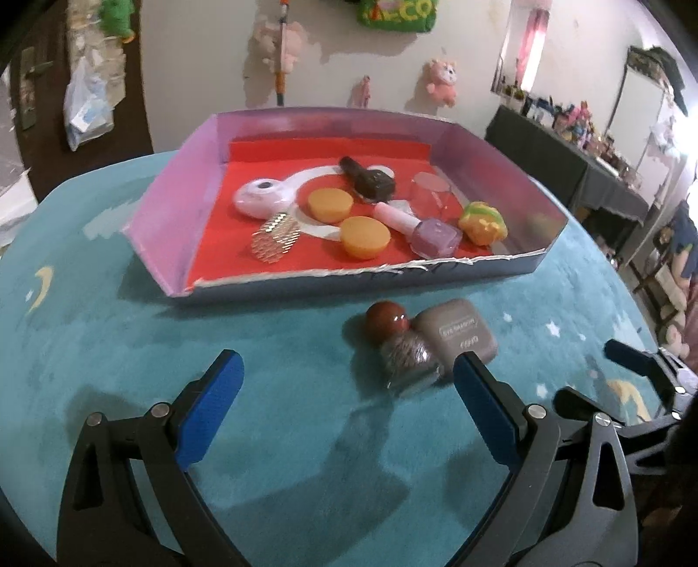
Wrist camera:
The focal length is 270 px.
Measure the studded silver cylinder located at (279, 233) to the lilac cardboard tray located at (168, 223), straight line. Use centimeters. 7.9
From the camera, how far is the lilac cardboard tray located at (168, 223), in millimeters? 150
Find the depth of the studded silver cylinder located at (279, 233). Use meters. 0.171
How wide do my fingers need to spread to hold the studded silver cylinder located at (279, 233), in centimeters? 2.4
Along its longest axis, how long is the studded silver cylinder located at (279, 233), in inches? 1.5
